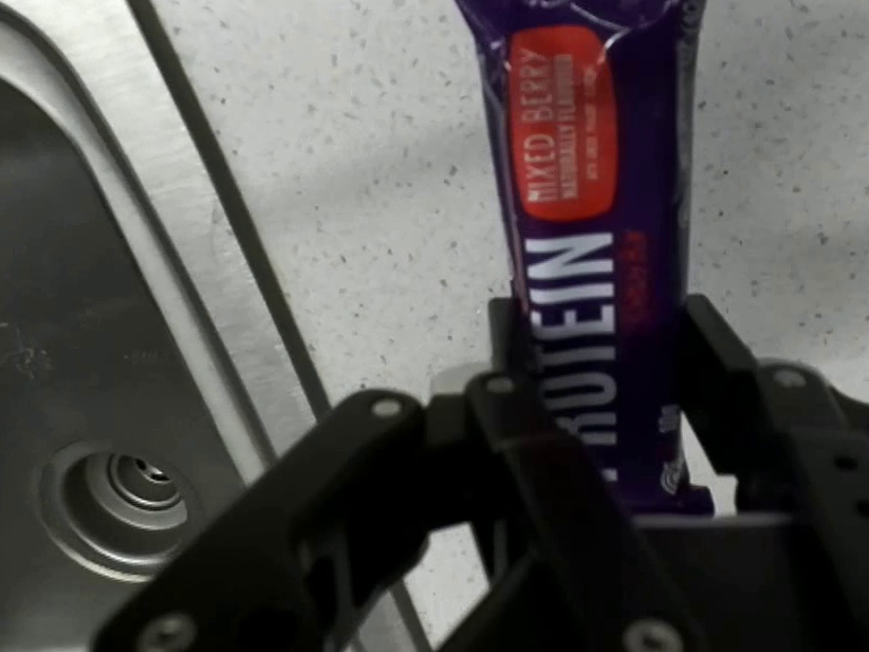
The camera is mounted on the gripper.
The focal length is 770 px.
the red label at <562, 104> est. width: 18 mm
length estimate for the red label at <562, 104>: 34 mm
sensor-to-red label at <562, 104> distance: 133 mm
